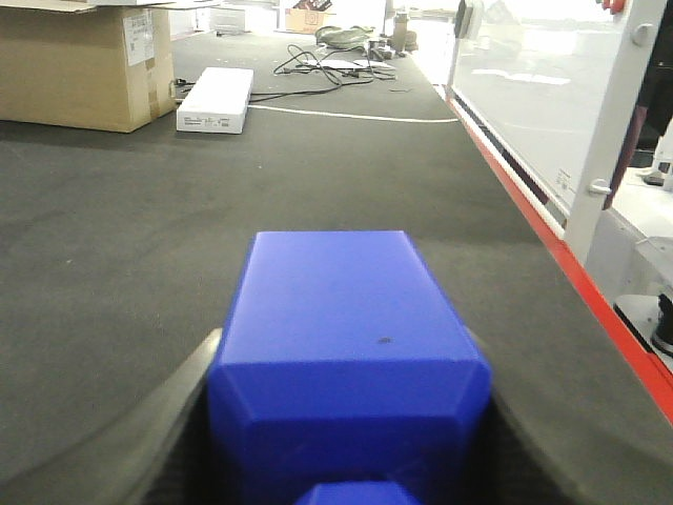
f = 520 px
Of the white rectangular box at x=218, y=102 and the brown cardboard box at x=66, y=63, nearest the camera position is the brown cardboard box.
